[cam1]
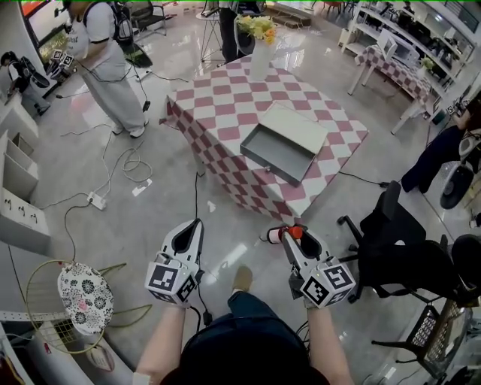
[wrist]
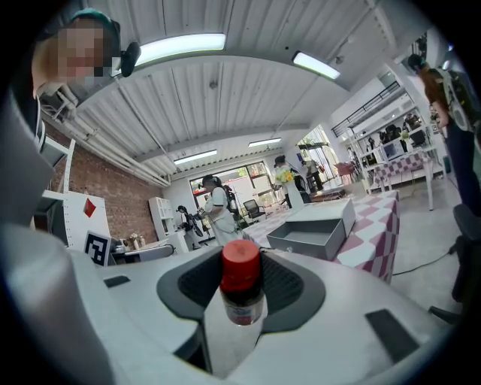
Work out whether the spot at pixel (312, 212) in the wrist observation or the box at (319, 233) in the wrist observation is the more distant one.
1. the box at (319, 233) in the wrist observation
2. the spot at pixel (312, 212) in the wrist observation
2
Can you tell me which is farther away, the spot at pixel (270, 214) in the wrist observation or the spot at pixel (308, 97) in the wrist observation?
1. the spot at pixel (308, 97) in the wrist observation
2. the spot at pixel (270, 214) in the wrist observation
2
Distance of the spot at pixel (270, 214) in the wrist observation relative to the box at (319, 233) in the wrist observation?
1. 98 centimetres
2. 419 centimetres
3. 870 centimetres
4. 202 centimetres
2
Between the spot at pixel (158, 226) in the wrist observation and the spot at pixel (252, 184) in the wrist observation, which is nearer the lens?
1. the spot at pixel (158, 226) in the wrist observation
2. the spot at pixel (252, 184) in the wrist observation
1
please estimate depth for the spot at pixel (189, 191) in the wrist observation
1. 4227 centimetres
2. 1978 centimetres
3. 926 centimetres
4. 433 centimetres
4
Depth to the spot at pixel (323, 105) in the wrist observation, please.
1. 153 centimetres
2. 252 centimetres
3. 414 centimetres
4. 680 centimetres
2
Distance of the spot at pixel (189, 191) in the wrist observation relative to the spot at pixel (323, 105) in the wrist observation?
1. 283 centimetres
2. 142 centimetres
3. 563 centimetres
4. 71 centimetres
3
